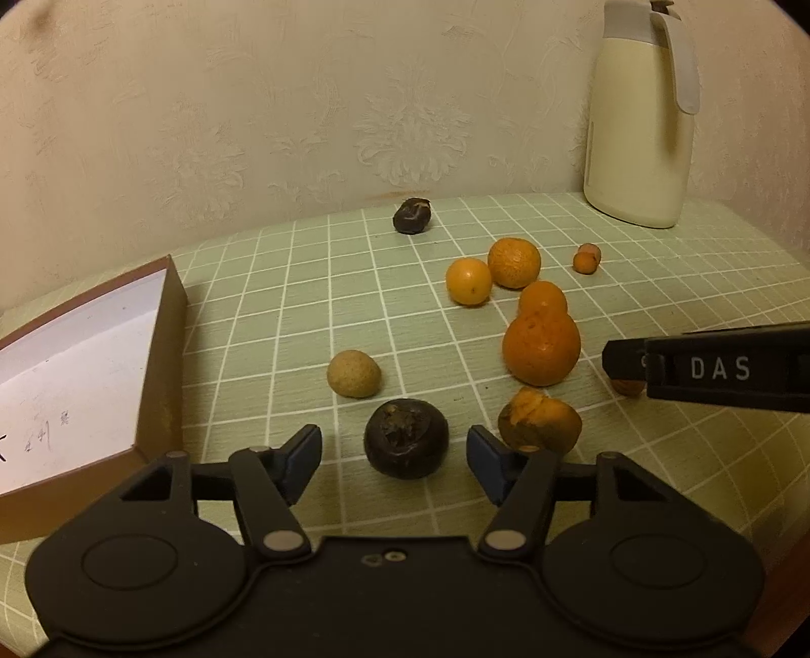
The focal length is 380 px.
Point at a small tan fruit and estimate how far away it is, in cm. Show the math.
Position in the image: (353, 374)
Opposite edges: (326, 374), (382, 374)
Size in pixels = 382 − 326 = 56 px
True size ≈ 2.9 cm
Depth = focal length × true size ÷ size in pixels = 380 × 2.9 ÷ 56 = 19.7 cm
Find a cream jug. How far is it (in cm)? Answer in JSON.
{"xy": [639, 122], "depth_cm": 28.0}
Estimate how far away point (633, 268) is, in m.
0.285
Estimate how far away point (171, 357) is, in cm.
21.0
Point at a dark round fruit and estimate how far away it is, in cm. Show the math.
Position in the image: (406, 438)
Opposite edges: (363, 439), (449, 439)
Size in pixels = 449 − 363 = 86 px
True size ≈ 3.7 cm
Depth = focal length × true size ÷ size in pixels = 380 × 3.7 ÷ 86 = 16.3 cm
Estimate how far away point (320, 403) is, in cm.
20.1
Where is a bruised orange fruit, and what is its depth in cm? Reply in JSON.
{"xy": [539, 420], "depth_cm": 14.2}
